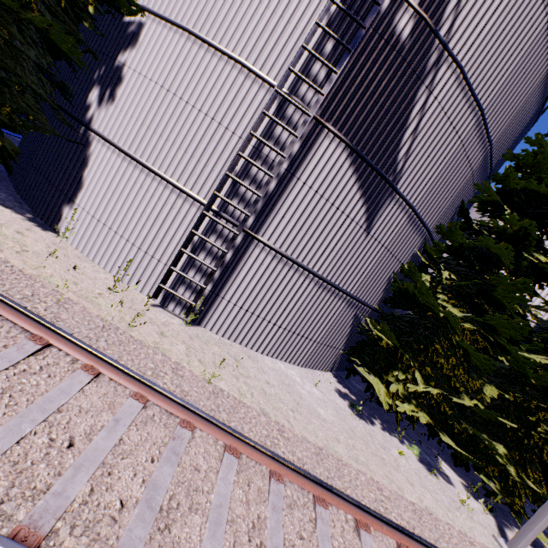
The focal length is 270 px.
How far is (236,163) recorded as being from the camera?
20.4ft

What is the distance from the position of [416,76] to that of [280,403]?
8.34m

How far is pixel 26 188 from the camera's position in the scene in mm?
7773

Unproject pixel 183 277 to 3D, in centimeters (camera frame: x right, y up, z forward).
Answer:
(-229, -10, 693)

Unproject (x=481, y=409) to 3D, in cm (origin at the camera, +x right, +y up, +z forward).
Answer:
(542, -354, 716)

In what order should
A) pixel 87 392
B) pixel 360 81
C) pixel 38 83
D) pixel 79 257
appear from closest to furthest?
1. pixel 87 392
2. pixel 360 81
3. pixel 79 257
4. pixel 38 83

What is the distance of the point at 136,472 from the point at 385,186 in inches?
302

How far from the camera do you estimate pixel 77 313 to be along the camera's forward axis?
481 cm

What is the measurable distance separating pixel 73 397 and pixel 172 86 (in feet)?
21.8

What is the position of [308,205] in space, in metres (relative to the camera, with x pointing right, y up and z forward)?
(0.87, 1.71, 6.89)

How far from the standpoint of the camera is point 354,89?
637cm

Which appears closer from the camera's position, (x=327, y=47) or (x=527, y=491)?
(x=327, y=47)

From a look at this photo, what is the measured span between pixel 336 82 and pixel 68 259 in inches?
293

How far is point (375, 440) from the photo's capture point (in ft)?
24.0

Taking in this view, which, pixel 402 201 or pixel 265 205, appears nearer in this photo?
pixel 265 205

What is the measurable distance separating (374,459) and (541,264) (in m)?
7.04

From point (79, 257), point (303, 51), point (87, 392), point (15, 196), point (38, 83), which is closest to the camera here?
point (87, 392)

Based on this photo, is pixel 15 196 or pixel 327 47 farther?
pixel 15 196

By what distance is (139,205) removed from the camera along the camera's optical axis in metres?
6.72

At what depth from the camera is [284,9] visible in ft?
19.6

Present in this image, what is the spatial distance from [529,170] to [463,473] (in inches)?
382

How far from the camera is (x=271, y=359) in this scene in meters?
8.05

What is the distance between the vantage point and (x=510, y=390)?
8672 millimetres
